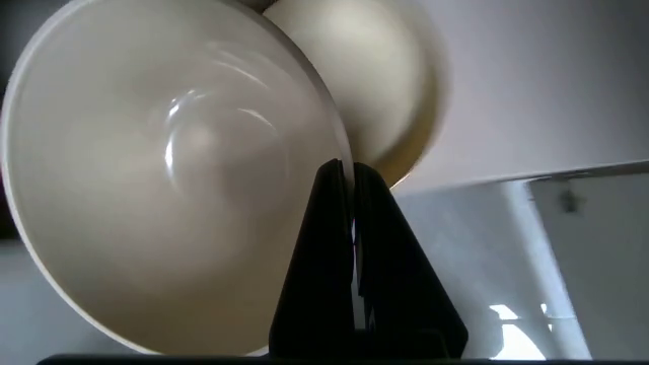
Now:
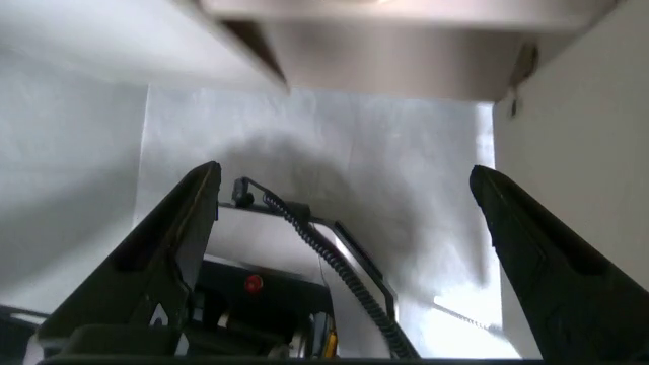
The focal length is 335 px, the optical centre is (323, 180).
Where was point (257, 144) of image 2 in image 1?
hidden
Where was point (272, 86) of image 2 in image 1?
hidden
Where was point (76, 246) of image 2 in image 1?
out of view
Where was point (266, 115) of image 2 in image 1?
hidden
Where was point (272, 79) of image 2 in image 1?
hidden
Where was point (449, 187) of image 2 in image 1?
[498, 276]
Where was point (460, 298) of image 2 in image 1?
out of view
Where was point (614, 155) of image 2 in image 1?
out of view
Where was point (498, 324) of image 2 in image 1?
out of view
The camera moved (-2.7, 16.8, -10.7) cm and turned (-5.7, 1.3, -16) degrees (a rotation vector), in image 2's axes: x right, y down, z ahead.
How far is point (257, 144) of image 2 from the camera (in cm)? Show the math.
In image 1: hidden, so can't triangulate
Depth by eye ≈ 79.1 cm
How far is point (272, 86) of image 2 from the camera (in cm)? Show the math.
In image 1: hidden, so can't triangulate
Depth by eye ≈ 62.6 cm
